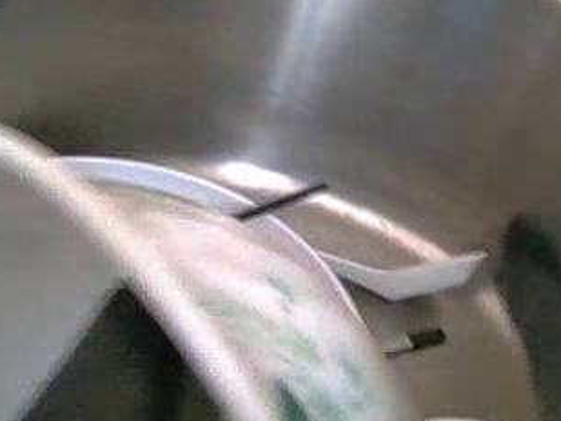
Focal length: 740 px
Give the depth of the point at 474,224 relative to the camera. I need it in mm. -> 394 millimeters
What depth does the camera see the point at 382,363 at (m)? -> 0.093 meters
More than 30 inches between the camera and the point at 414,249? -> No
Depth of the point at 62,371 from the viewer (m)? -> 0.066 meters
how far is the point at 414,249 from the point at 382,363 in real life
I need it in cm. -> 32.2 centimeters
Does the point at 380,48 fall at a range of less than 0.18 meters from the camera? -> No
